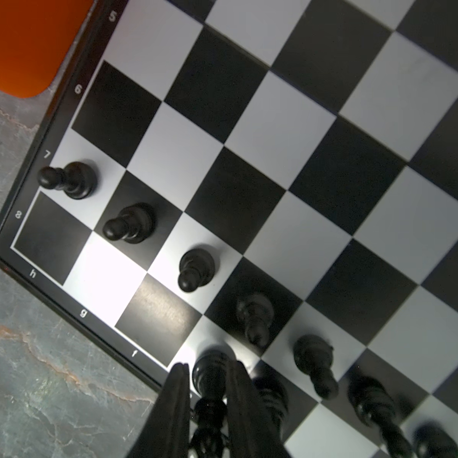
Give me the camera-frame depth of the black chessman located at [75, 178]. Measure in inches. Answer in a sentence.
Along the camera's viewing axis, the black chessman located at [75, 178] is 4.3 in out.
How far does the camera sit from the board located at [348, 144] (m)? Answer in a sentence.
The board located at [348, 144] lies at roughly 0.100 m from the camera.
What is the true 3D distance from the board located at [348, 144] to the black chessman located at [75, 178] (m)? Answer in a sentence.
The direct distance between the board located at [348, 144] and the black chessman located at [75, 178] works out to 0.111 m.
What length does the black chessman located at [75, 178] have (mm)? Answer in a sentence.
Based on the photo, the length of the black chessman located at [75, 178] is estimated at 23 mm.
